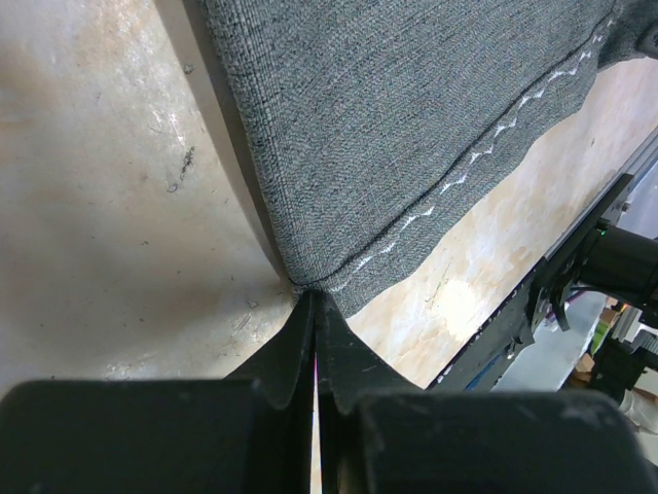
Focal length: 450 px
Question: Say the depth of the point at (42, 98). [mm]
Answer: 76 mm.

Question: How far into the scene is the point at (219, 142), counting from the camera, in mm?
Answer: 106 mm.

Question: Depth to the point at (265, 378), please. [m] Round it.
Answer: 0.08 m.

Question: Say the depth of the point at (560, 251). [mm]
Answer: 399 mm.

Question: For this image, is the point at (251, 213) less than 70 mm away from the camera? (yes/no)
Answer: No.

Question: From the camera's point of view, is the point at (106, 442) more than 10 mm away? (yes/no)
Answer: Yes.

